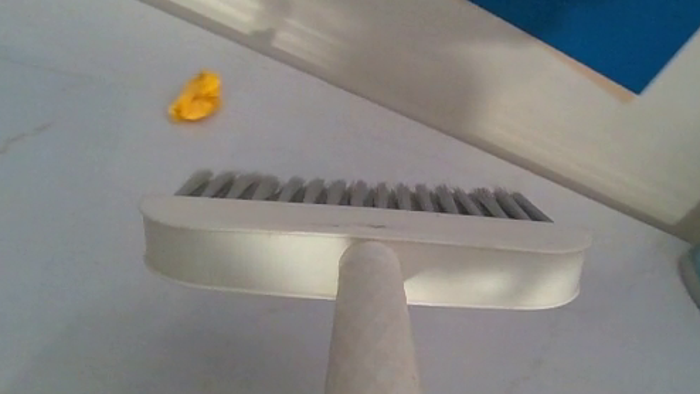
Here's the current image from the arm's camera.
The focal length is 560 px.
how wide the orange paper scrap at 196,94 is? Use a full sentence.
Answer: A gripper closing on the orange paper scrap at 196,94 needs an opening of about 0.035 metres.
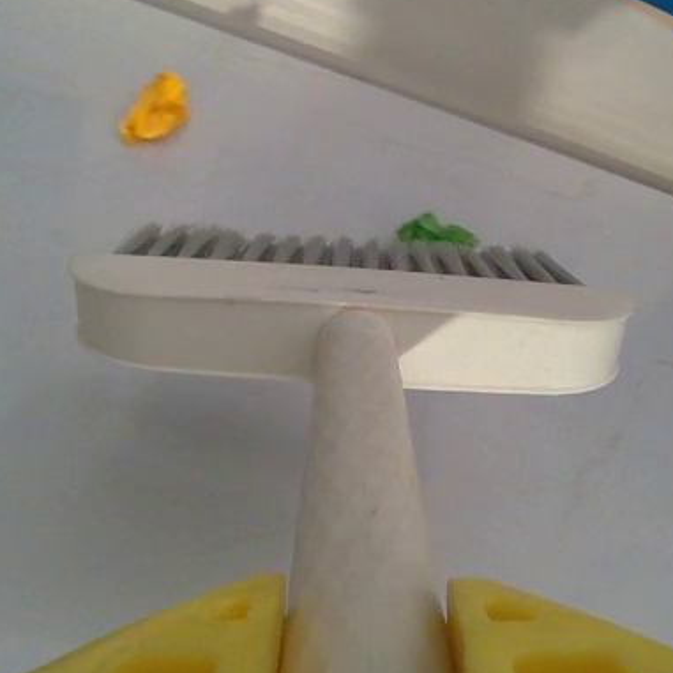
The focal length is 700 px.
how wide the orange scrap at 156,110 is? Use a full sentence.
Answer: A gripper closing on the orange scrap at 156,110 needs an opening of about 0.029 metres.
